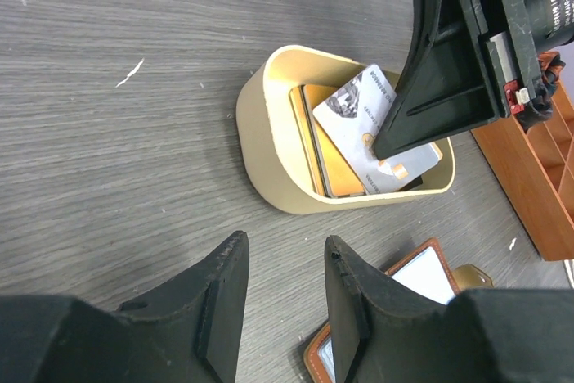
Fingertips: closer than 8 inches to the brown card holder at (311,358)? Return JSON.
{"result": true}
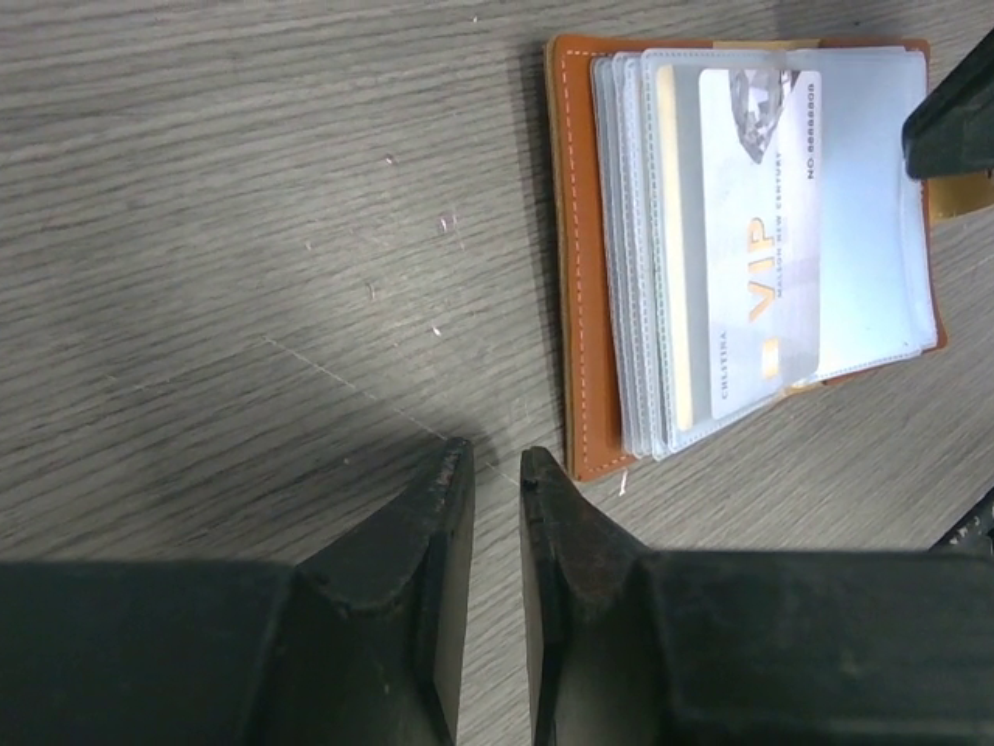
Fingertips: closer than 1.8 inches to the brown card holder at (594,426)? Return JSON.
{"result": true}
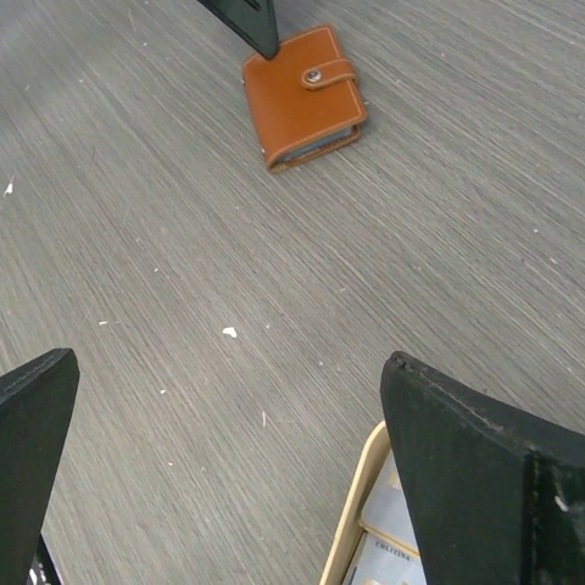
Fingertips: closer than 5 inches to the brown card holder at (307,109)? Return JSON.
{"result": false}
